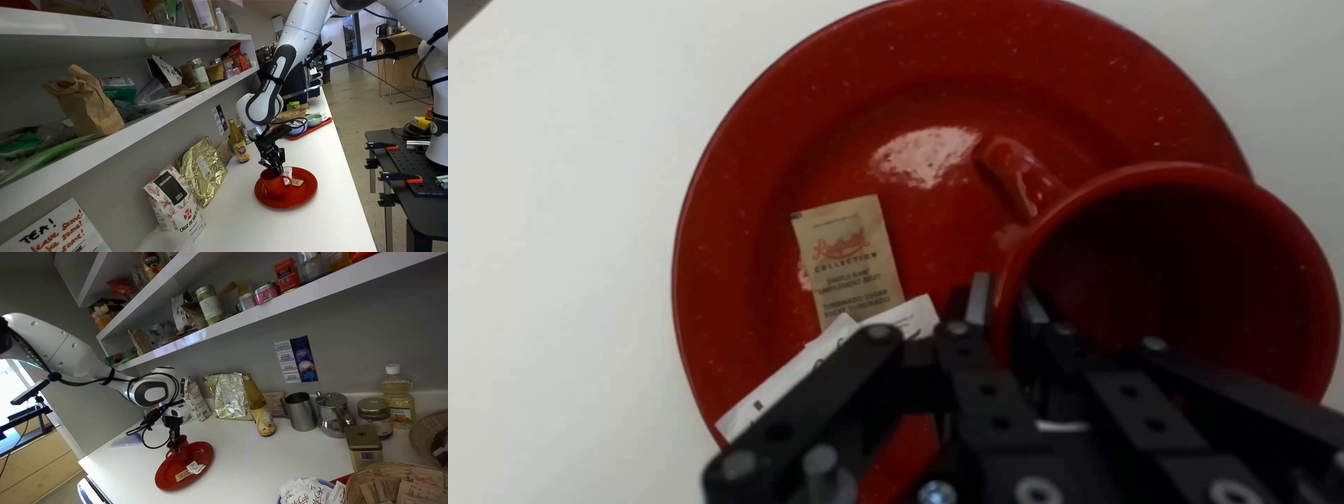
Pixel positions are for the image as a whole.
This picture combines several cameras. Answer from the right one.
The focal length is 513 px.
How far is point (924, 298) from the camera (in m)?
0.241
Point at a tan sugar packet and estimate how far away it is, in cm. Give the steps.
Location: (847, 256)
Edge pixels: (799, 273), (891, 250)
Apparent span = sqrt((891 - 799)^2 + (273 - 250)^2) = 95 px
Physical span: about 4.7 cm
Depth = focal length * physical span / apparent span = 513 * 4.7 / 95 = 25.4 cm
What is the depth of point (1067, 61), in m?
0.220
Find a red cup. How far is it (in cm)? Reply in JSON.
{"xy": [1176, 171], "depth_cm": 14.0}
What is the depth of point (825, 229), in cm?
24.5
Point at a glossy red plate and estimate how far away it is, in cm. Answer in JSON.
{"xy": [749, 169], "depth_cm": 23.6}
